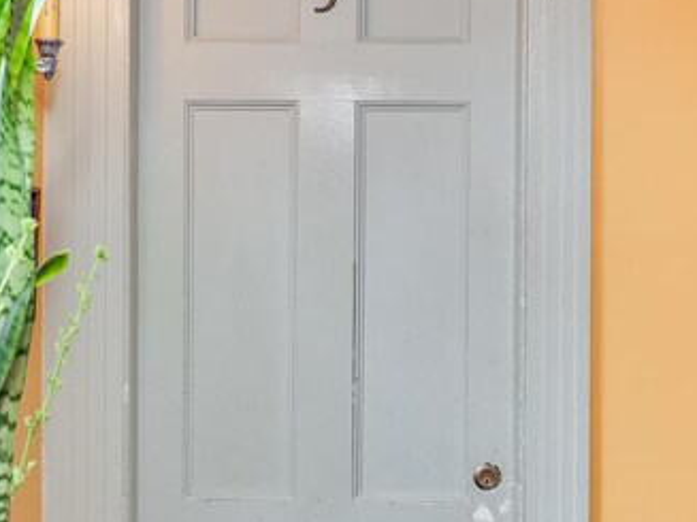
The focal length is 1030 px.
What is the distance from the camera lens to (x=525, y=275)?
1.88 metres

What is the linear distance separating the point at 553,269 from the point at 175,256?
0.71 m

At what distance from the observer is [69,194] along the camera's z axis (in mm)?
1863

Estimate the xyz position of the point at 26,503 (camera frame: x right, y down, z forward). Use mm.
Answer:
(-568, 429, 1798)

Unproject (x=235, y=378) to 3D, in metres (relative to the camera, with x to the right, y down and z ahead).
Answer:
(-0.22, 0.22, 1.95)

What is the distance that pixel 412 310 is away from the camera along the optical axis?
1.96 m

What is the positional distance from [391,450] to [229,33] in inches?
33.6

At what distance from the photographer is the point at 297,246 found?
6.40ft

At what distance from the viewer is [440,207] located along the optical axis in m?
1.96

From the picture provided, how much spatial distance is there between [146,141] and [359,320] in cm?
53

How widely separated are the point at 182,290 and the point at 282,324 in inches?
7.9

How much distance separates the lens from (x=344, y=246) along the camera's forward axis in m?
1.95

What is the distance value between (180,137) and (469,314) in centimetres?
65

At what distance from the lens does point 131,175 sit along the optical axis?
1.89m

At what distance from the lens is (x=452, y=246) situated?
196cm

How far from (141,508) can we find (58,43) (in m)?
0.87

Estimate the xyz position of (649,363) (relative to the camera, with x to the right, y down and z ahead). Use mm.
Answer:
(547, 186, 1874)

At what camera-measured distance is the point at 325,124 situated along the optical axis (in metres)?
1.95
